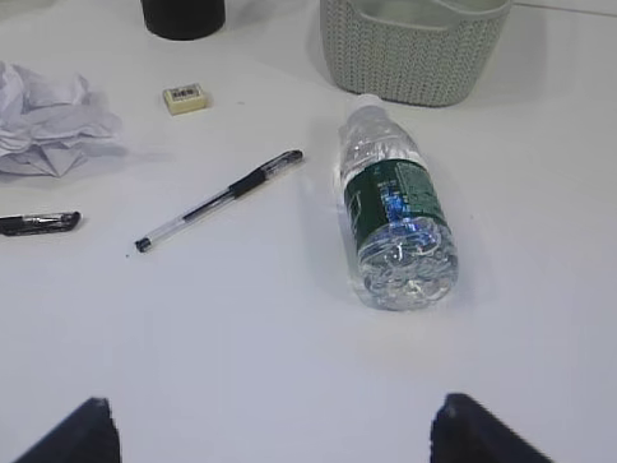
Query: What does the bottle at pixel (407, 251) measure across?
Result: 5.6 centimeters
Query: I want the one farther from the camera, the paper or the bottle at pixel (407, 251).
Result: I'd go with the paper.
